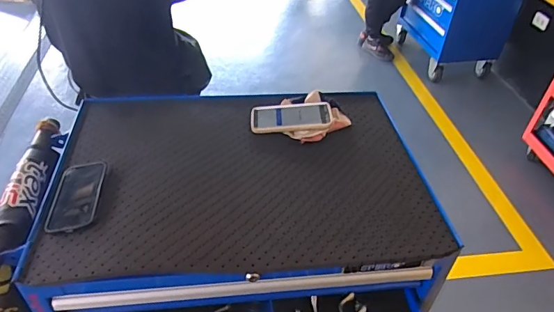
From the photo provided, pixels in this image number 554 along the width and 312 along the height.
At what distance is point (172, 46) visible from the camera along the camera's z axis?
0.989 m

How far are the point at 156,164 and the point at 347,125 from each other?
0.404m

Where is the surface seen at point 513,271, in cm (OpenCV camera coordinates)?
(107.5, 52.6, 193.6)

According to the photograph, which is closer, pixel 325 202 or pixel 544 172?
pixel 325 202

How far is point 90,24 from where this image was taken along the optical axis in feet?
2.788

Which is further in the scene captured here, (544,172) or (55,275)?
(544,172)

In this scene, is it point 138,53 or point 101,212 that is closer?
point 101,212

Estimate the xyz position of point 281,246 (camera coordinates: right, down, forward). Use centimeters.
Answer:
(0.7, 14.2, 67.3)

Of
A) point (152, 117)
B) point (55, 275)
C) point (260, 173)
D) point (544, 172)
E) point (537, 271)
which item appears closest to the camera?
point (55, 275)

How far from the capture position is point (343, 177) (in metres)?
0.795

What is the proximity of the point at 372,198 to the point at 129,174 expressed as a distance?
1.413ft

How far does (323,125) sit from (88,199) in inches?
18.29

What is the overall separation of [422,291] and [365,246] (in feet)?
0.568

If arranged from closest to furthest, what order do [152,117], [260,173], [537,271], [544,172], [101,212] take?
[101,212] < [260,173] < [152,117] < [537,271] < [544,172]

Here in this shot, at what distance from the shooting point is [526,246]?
1944mm

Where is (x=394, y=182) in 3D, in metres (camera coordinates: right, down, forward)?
(0.219, 0.050, 0.794)

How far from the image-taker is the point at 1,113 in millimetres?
2481

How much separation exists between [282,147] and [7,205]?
19.76 inches

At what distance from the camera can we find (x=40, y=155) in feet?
2.818

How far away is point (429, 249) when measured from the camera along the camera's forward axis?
677 millimetres

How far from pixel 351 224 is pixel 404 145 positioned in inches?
10.20

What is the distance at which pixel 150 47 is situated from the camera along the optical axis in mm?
924

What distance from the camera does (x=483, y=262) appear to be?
2.056 metres
